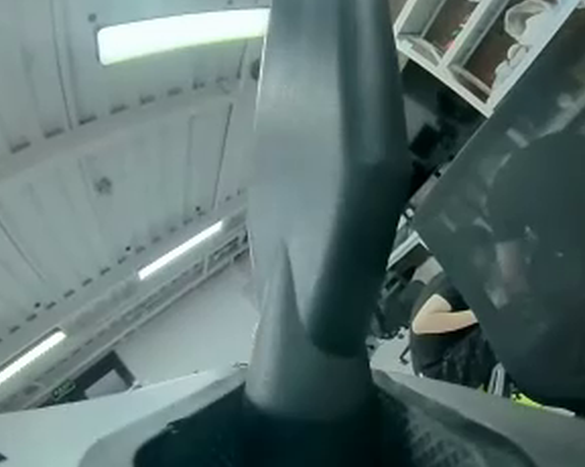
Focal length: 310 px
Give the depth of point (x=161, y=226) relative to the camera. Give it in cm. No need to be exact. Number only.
401
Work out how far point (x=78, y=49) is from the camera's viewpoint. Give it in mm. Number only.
1559
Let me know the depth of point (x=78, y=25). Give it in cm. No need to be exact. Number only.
144
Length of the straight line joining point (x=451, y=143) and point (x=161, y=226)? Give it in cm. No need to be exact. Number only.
361
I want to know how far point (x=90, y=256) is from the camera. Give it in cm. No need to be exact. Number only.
326
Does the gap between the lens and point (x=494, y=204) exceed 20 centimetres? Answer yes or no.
Yes.
